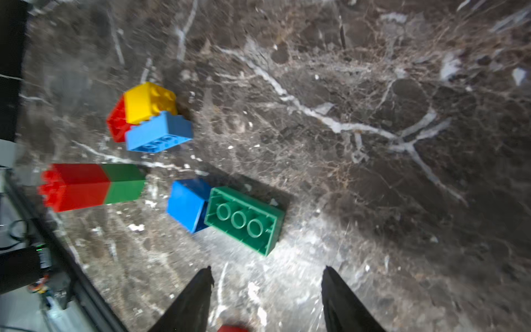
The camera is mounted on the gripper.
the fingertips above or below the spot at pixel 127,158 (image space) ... Below
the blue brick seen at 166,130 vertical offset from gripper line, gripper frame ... Up by 41 mm
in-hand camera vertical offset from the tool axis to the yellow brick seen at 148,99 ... Up by 64 mm
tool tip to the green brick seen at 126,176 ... 212 mm
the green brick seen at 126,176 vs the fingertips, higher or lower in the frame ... Higher
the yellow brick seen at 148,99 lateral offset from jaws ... Left by 116 mm
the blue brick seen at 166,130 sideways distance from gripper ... Left by 92 mm
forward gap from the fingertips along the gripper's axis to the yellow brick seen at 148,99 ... 132 mm
